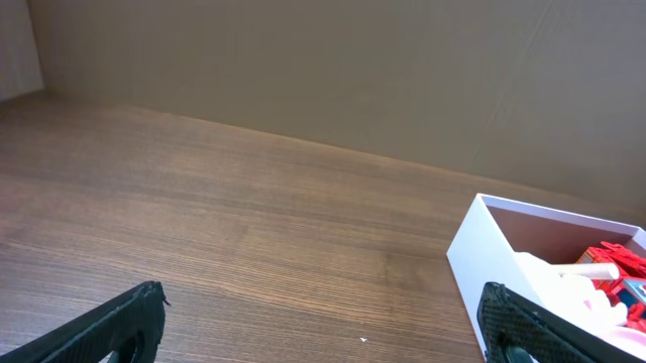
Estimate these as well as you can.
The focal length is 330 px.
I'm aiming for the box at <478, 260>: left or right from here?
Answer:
right
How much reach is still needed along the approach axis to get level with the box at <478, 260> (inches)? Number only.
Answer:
7.4
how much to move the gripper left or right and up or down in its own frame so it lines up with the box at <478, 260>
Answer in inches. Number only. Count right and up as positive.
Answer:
6.1, -5.6
